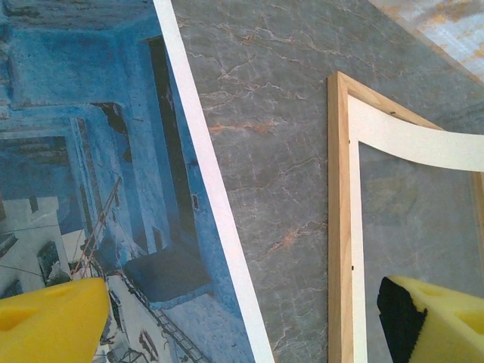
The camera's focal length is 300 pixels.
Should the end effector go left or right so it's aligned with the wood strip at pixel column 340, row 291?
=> right
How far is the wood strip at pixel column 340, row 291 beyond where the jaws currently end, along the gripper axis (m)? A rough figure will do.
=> 0.12 meters
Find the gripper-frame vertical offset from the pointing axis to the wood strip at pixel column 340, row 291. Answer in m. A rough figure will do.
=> down: 0.13 meters
